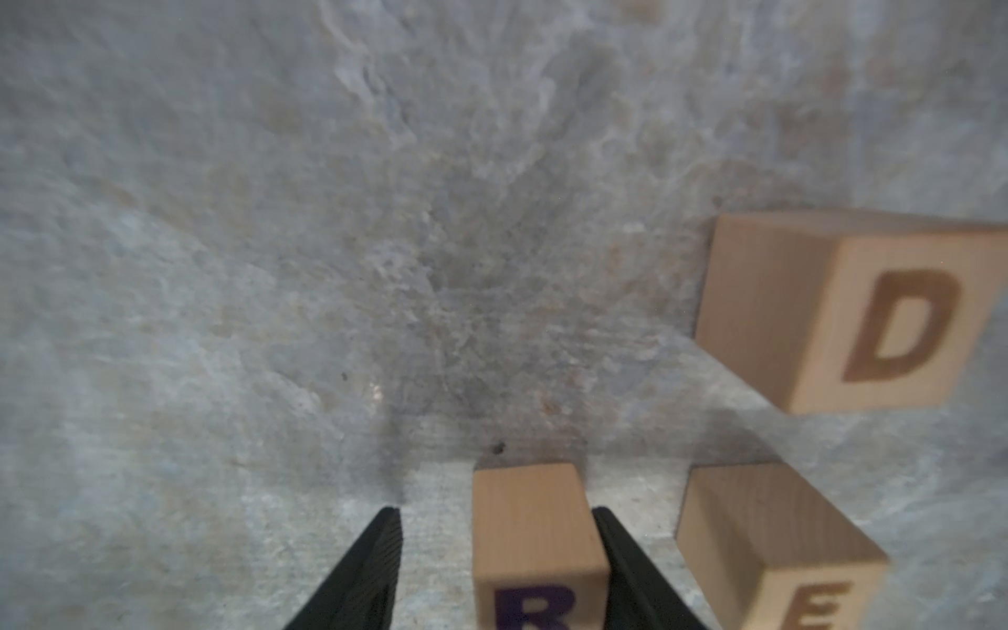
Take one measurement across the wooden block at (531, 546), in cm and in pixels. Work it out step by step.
True span: about 2.9 cm
Edges: (473, 546), (603, 546)
Span in pixels = 603 - 473 = 130 px
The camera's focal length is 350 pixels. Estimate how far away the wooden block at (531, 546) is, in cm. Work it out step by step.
Depth = focal length * true span / span in pixels = 350 * 2.9 / 130 = 7.8 cm
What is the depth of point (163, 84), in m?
0.07
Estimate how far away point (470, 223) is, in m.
0.08
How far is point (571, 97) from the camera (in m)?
0.07
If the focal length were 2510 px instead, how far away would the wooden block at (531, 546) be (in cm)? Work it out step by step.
Depth = focal length * true span / span in pixels = 2510 * 2.9 / 130 = 56.0 cm
